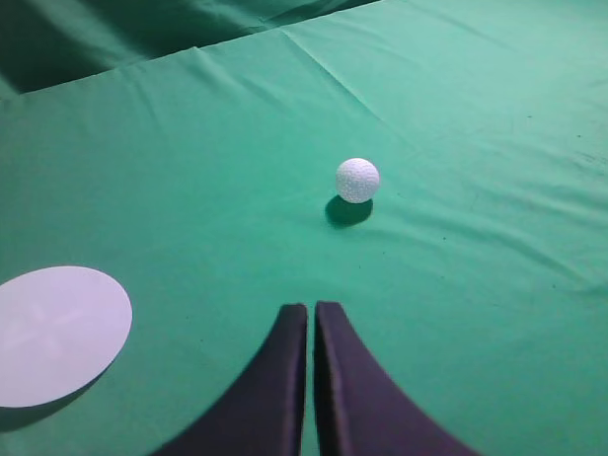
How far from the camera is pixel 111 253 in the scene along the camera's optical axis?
421 mm

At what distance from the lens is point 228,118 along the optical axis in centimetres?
56.2

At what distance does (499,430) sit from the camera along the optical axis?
29.7 cm

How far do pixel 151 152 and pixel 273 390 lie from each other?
0.485 metres

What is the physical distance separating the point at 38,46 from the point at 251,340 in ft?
1.715

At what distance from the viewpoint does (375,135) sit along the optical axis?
1.704 ft

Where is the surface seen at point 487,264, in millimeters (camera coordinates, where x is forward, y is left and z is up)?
(387, -145, -28)

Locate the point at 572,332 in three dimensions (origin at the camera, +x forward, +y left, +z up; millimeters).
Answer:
(340, -185, -71)

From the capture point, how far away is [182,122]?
564mm

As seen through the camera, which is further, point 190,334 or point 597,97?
point 597,97

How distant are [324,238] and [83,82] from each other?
0.438 meters

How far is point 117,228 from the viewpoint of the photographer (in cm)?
44.3

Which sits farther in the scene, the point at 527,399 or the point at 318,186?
the point at 318,186

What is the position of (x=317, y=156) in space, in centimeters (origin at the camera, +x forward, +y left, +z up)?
(50.1, -1.4, 7.4)

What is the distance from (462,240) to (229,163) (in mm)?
243

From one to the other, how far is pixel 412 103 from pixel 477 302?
282 millimetres

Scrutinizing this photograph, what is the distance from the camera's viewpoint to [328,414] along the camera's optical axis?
0.281 ft

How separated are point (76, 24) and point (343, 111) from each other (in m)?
0.378

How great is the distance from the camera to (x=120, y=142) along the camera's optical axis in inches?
21.33

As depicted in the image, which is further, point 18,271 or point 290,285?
point 18,271

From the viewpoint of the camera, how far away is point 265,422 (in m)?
0.070

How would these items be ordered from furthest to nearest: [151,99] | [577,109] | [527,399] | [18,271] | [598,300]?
1. [151,99]
2. [577,109]
3. [18,271]
4. [598,300]
5. [527,399]

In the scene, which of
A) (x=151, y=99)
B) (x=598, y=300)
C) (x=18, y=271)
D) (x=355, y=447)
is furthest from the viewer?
(x=151, y=99)
